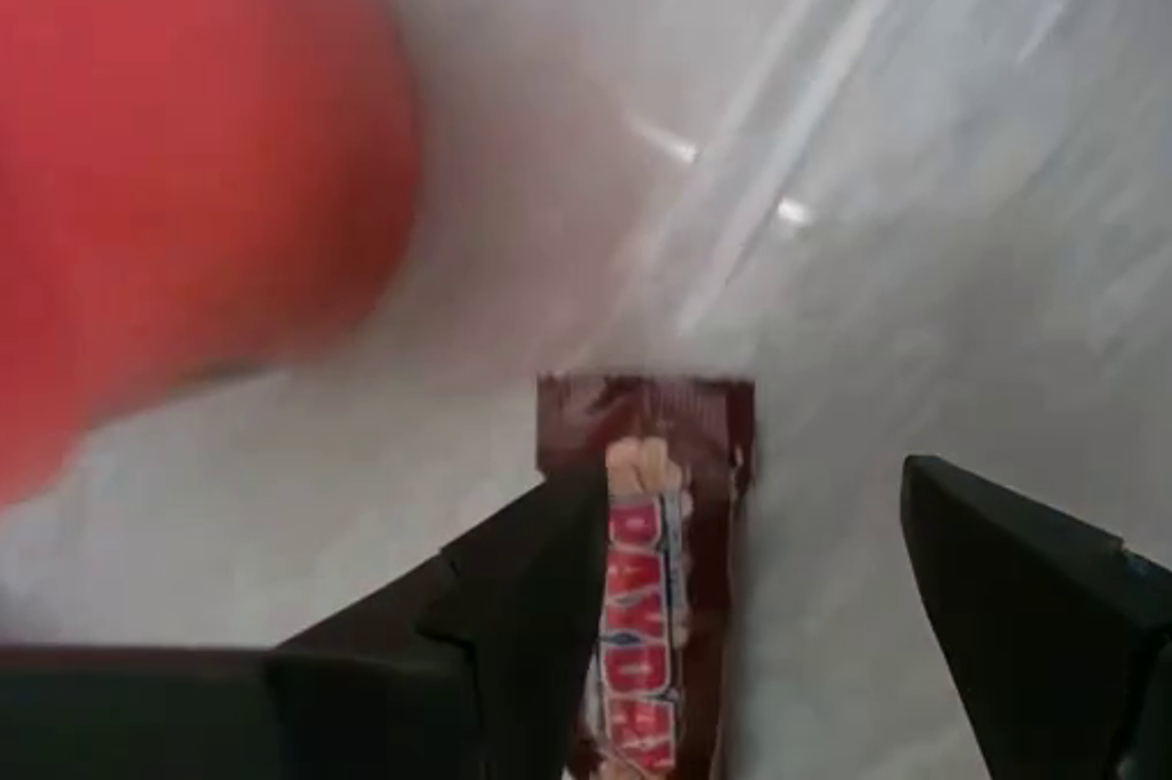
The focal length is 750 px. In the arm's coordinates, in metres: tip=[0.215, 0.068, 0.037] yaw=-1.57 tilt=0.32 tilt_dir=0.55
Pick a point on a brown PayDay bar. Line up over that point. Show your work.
Brown PayDay bar: pixel (664, 424)
Going straight down, the gripper lands at: (774, 448)
Gap right in the image ~ -0.021 m
Gap up in the image ~ 0.005 m
Image right, in the arm's axes = (cos(yaw), sin(yaw)) = (cos(-1.57), sin(-1.57)) = (0.001, -1.000)
Image up, in the arm's axes = (-sin(yaw), cos(yaw)) = (1.000, 0.001)
Move = gap right * image right + gap up * image up = -0.021 * (0.001, -1.000) + 0.005 * (1.000, 0.001) = (0.005, 0.021) m
Goal = tip + move = (0.215, 0.068) + (0.005, 0.021) = (0.220, 0.089) m
Length of the move = sqrt(0.005**2 + 0.021**2) = 0.022 m
Lined up to begin with (within 0.02 m)? 0.022 >= 0.02, so no
